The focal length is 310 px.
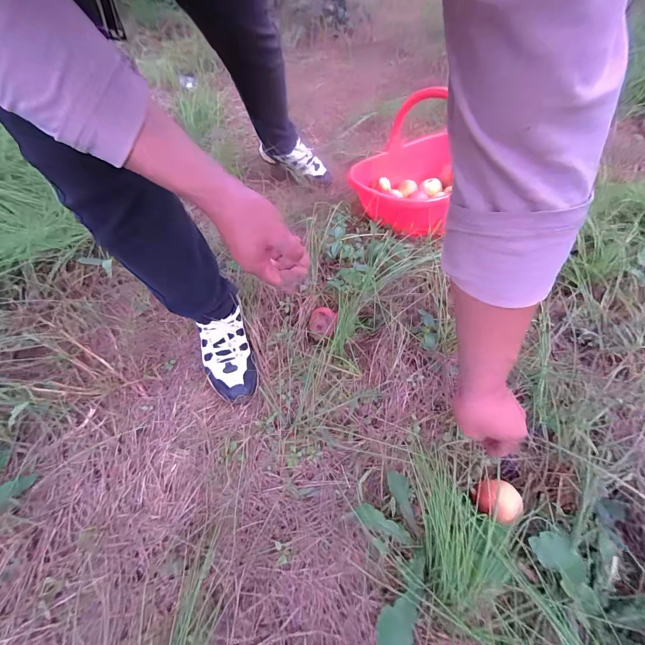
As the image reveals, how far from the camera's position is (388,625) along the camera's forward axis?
435mm

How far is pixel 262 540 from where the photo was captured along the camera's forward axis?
0.526 meters

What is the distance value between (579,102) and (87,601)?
801 mm

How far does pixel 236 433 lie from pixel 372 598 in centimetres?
35.0

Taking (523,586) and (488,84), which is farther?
(523,586)

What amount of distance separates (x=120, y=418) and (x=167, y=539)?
0.251 m

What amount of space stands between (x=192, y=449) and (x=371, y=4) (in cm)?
273.1

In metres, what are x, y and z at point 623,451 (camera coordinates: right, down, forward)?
(0.503, 0.215, 0.516)

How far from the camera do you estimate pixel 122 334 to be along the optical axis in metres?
0.710

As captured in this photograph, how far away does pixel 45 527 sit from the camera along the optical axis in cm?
51.6

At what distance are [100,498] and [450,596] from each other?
0.580 m

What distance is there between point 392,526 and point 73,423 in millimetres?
630

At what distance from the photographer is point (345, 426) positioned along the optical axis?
0.597m

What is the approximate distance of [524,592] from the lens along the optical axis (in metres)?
0.395

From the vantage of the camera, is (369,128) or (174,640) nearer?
(174,640)

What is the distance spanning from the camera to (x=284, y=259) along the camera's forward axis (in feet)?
1.394

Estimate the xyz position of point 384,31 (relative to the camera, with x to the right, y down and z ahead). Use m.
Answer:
(0.387, -1.822, 1.935)

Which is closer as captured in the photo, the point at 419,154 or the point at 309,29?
the point at 419,154

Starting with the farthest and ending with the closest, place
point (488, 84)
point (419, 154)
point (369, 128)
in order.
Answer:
point (369, 128) > point (419, 154) > point (488, 84)

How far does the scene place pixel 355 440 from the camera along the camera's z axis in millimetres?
595

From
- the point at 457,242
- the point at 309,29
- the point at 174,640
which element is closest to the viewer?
the point at 457,242

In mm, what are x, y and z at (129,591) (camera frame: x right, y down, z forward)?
(-299, 416, 479)

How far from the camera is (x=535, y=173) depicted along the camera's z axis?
0.213 m
